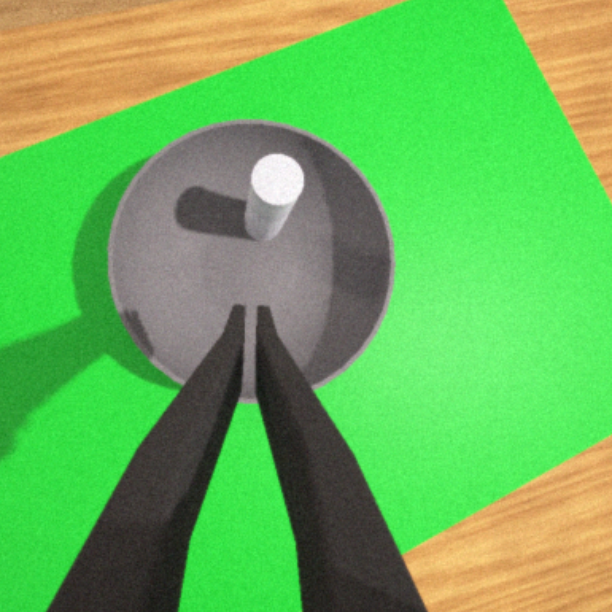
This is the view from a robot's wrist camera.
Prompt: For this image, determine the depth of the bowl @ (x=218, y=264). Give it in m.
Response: 0.266 m

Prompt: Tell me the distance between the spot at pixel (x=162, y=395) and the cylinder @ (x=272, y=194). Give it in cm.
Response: 15.9 cm

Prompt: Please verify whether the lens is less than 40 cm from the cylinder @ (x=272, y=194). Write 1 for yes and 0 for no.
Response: 1

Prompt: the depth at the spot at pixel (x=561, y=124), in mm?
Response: 343 mm

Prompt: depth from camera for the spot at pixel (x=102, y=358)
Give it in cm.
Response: 24.7 cm

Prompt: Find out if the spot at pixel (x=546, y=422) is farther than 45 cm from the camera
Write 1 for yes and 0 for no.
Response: 0

